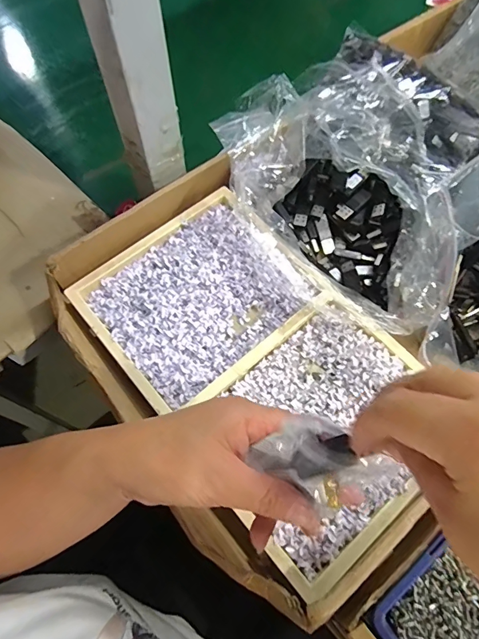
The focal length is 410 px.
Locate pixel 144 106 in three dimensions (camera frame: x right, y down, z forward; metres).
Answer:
(-0.076, -0.170, 0.329)

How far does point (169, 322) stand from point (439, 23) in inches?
20.69

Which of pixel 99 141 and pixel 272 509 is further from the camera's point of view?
pixel 99 141

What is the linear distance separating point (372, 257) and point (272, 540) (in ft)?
0.90

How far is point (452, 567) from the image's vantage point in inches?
10.90

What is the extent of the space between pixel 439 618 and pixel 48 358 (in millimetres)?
513

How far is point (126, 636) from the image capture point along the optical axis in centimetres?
24.3

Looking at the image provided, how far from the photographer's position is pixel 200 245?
1.309ft

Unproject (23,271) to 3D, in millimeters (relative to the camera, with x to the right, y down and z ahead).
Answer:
(-226, -51, 430)

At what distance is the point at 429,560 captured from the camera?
265 mm

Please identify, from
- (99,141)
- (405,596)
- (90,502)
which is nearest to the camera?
(90,502)

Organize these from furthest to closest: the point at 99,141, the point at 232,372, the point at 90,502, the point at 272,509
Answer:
the point at 99,141, the point at 232,372, the point at 90,502, the point at 272,509

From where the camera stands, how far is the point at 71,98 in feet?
1.85

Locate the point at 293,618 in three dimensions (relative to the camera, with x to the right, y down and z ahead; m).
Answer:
(0.034, 0.191, 0.263)

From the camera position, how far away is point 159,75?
1.042 feet

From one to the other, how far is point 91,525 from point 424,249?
317 mm

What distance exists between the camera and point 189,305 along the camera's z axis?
0.37m

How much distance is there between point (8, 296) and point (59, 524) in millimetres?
259

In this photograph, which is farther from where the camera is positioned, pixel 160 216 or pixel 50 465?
pixel 160 216

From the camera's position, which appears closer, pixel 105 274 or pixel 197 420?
pixel 197 420

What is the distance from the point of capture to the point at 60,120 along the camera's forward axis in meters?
0.54

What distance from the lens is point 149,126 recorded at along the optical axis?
1.135 ft
